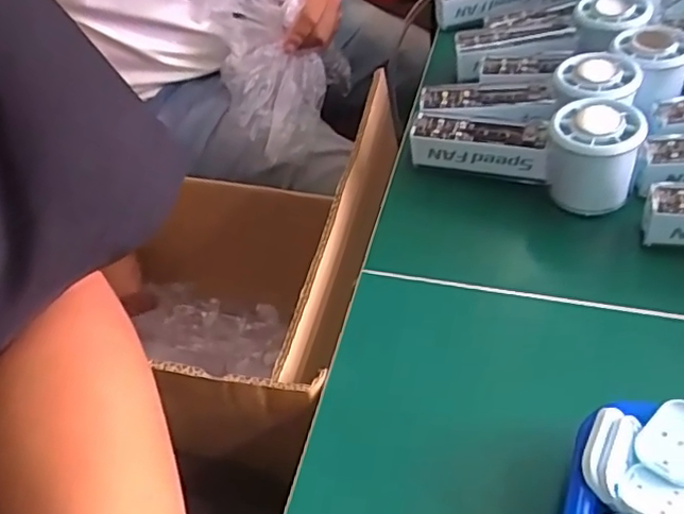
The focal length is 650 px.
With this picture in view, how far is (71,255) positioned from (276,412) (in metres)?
0.162

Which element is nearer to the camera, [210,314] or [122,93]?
[122,93]

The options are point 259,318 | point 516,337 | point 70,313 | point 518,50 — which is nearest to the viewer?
point 70,313

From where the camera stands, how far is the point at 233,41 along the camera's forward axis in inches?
29.91

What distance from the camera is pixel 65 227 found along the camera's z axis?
0.810 ft

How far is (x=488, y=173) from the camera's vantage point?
463 mm

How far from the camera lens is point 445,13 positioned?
2.000 feet

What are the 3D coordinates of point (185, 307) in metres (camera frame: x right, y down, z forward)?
(-0.216, 0.069, 0.895)

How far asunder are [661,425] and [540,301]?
0.112 meters

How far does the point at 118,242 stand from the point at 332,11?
0.579 m

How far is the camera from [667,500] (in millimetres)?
272

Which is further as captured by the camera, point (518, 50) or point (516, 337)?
point (518, 50)

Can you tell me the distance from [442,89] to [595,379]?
0.247 m

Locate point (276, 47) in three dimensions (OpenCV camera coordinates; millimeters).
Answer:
(-75, -241, 746)

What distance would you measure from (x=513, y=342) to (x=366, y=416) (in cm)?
9.7

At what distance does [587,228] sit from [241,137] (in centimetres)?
44.5

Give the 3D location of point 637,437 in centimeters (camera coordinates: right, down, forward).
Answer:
(13.3, 8.1, 29.2)

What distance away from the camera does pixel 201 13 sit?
0.748 m

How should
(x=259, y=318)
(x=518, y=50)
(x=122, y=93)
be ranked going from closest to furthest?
1. (x=122, y=93)
2. (x=518, y=50)
3. (x=259, y=318)

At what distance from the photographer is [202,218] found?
2.541 feet

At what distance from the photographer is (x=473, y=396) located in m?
0.365

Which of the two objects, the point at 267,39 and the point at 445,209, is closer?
the point at 445,209

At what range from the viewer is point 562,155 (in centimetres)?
42.2
